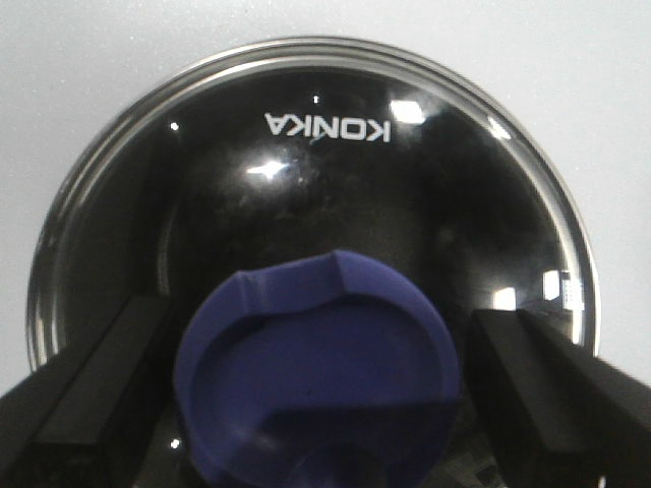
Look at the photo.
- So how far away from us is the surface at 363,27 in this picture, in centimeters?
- 23.1 cm
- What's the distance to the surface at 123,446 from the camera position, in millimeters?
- 78 mm
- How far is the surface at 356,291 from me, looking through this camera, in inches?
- 4.0 in
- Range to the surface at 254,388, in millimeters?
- 105 mm
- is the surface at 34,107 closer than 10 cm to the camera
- no
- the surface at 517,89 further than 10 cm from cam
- yes
